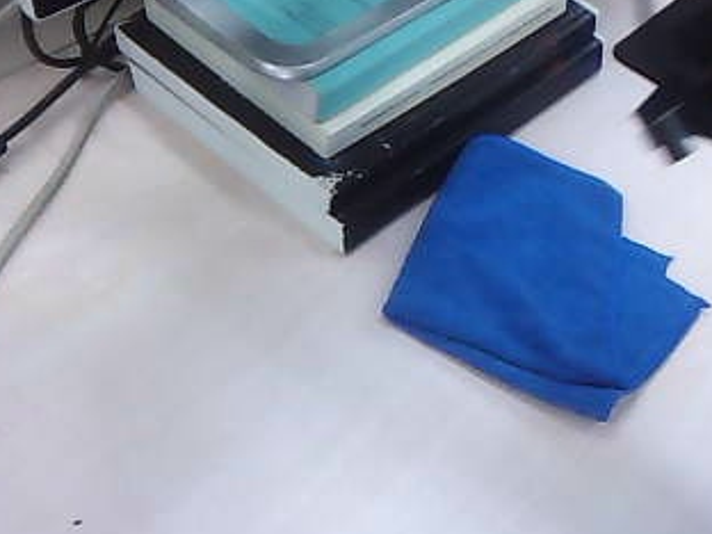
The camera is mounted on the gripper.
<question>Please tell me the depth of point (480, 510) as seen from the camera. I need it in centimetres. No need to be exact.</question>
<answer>57 cm</answer>
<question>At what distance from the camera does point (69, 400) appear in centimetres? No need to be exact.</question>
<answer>60 cm</answer>
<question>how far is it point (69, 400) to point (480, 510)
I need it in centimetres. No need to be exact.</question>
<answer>24 cm</answer>
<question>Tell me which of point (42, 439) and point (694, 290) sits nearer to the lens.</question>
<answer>point (42, 439)</answer>
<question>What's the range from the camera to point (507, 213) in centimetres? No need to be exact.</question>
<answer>68 cm</answer>
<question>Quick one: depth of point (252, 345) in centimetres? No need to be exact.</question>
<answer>63 cm</answer>
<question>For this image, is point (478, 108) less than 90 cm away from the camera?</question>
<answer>yes</answer>
